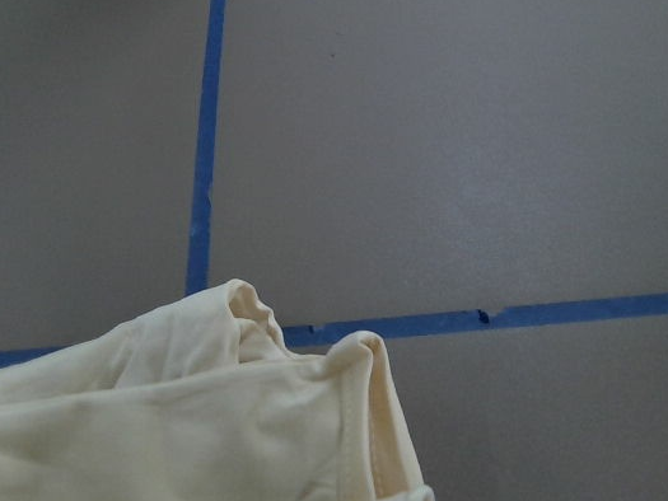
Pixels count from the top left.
- How far into the scene is the surface at x=163, y=32, counting from the camera? Roughly is fine.
- around 15 inches
- What distance is the surface at x=605, y=477 from the camera at? Roughly is fine.
- around 9 inches
- What is the distance between the surface at x=261, y=389 and the surface at x=463, y=66, measured point to point? Roughly is fine.
- around 9 inches
- Does the camera see the surface at x=342, y=9 at a greater distance than the surface at x=230, y=393? Return a boolean.
- true
